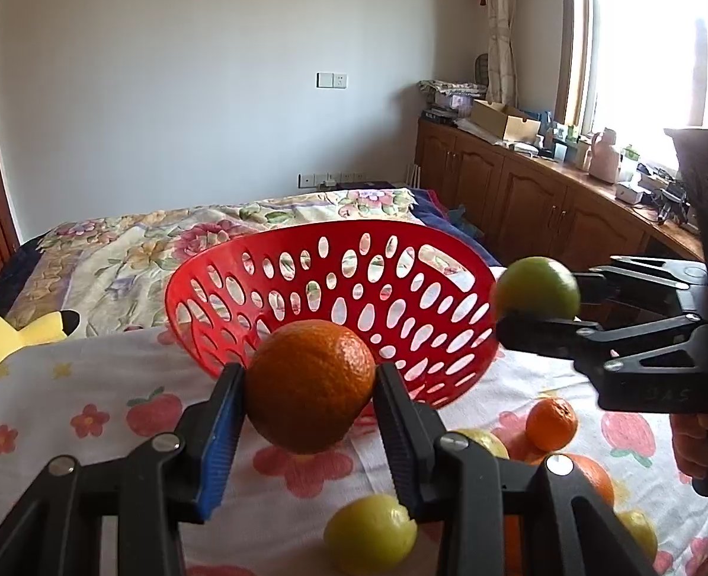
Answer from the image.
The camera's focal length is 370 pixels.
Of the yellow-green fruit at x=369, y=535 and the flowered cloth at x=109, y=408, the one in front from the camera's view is the yellow-green fruit.
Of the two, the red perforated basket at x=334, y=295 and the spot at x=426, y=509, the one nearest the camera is the spot at x=426, y=509.
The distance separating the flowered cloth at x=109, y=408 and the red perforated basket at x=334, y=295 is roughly 0.236 metres.
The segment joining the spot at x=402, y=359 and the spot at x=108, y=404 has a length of 0.260 metres.
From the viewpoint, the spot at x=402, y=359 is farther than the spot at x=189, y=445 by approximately 0.250 metres.
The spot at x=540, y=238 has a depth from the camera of 1.434 metres.
